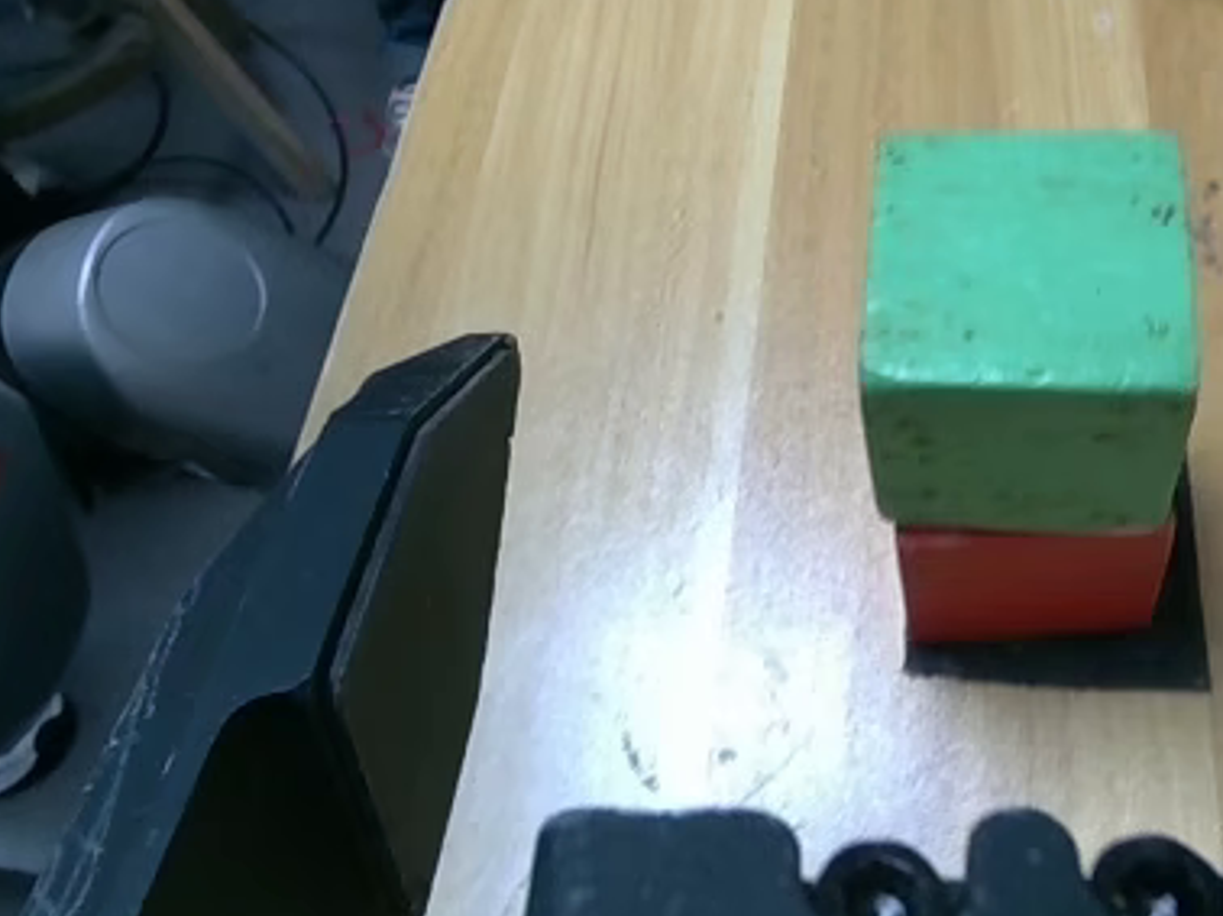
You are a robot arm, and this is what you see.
### need width of the green cube at <1033, 360>
Round it.
Approximately 4 cm

### How much distance separates the camera from the green cube at <1033, 360>? Round it.
Approximately 15 cm

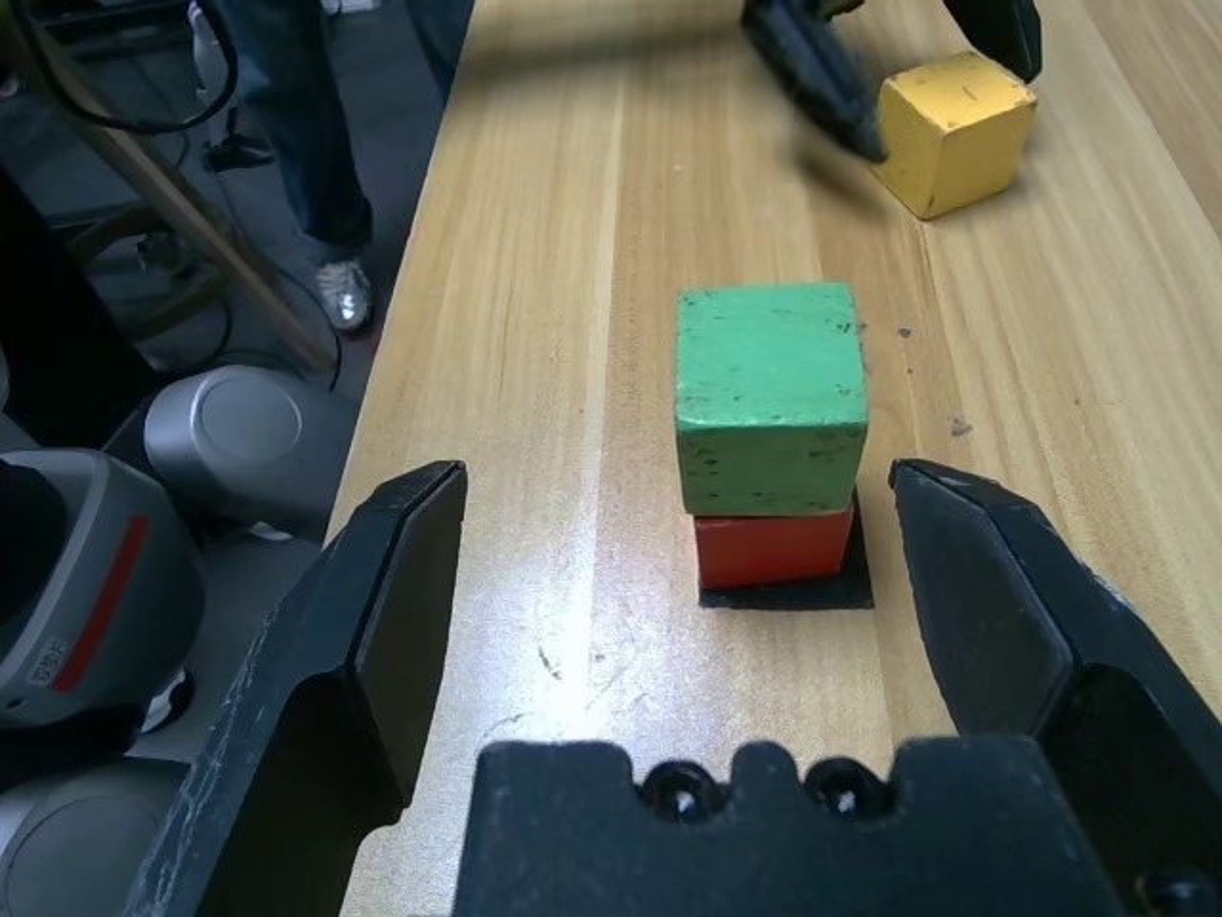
### How much distance separates the camera from the green cube at <770, 373>? Round it.
Approximately 16 cm

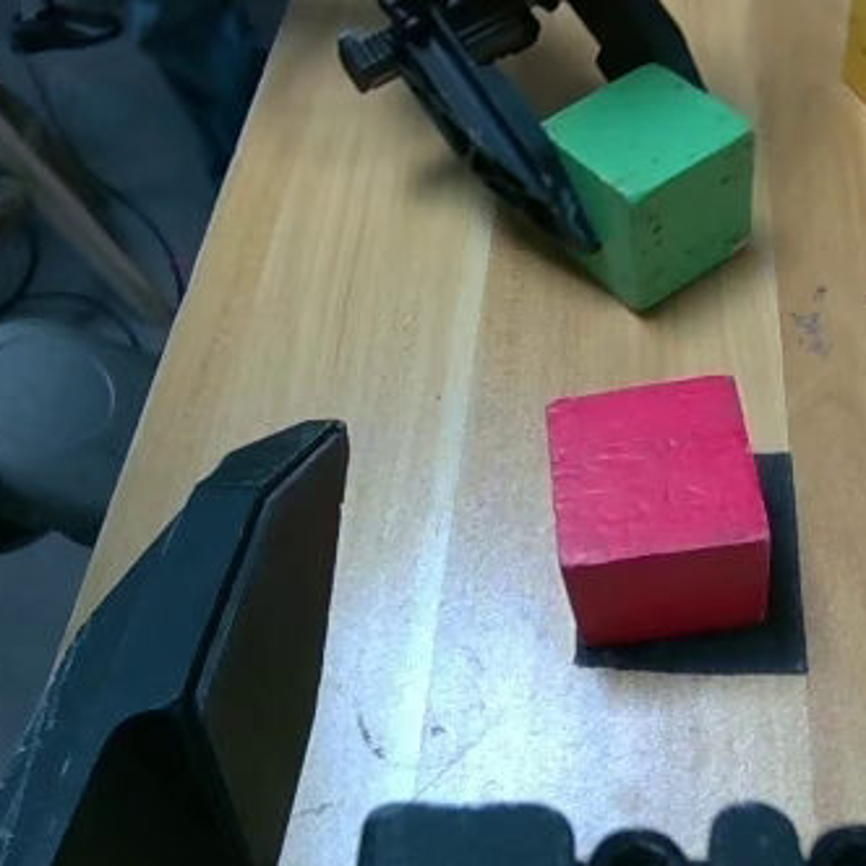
### How much distance separates the camera from the green cube at <658, 155>? Round it.
Approximately 24 cm

